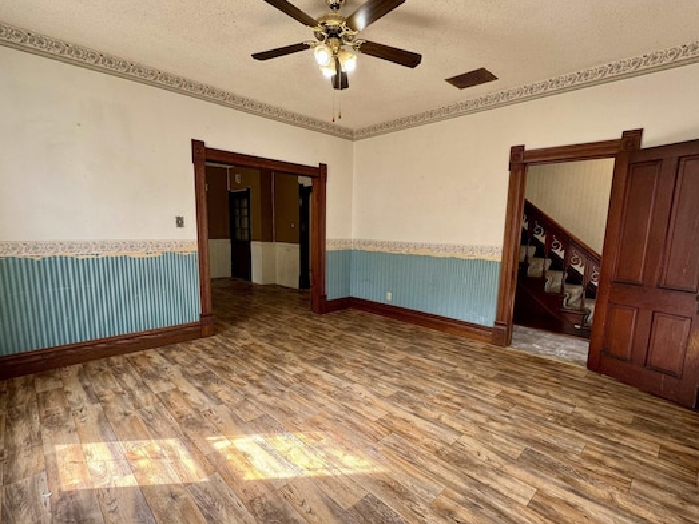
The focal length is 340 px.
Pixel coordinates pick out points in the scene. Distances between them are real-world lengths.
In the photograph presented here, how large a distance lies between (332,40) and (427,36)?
36.8 inches

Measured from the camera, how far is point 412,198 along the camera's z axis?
16.0 feet

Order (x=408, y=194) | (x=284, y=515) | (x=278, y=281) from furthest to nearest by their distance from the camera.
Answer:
(x=278, y=281), (x=408, y=194), (x=284, y=515)

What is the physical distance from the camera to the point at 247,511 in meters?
1.58

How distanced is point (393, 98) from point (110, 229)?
11.1 feet

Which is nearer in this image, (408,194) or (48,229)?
(48,229)

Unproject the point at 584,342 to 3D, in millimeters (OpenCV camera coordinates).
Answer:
(2965, 1031, 4224)

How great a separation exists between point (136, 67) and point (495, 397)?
4517mm

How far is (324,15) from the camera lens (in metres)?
2.49

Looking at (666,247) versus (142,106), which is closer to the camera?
(666,247)

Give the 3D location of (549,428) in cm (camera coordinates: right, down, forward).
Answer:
(140, 117, 230)

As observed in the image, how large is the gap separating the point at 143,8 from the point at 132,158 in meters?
1.42

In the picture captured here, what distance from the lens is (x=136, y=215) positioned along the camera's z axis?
357cm

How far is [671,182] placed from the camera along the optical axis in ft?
9.08

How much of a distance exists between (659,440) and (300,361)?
9.37ft

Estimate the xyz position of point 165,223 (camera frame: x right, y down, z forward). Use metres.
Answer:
(-2.02, -0.40, 3.76)

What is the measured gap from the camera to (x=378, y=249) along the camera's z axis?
536 cm

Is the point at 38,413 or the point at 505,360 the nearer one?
the point at 38,413

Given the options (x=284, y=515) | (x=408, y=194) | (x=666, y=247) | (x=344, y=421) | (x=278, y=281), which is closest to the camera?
(x=284, y=515)

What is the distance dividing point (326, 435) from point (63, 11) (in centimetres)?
359

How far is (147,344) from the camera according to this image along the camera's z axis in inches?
144

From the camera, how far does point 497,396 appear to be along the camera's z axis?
9.05 feet

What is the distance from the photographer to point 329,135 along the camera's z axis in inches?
207
